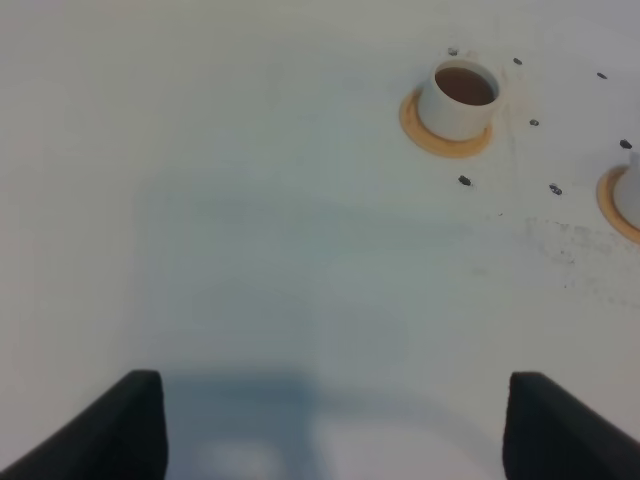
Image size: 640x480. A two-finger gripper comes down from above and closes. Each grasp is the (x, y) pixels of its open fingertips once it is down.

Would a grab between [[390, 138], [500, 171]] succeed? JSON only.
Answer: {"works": false, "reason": "misses"}

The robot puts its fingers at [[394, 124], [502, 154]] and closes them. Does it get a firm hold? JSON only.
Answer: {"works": false, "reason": "slips"}

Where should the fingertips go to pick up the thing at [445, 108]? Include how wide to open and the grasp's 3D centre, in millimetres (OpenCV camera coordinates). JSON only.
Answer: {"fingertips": [[406, 92], [501, 130]], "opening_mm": 81, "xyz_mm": [109, -86, 398]}

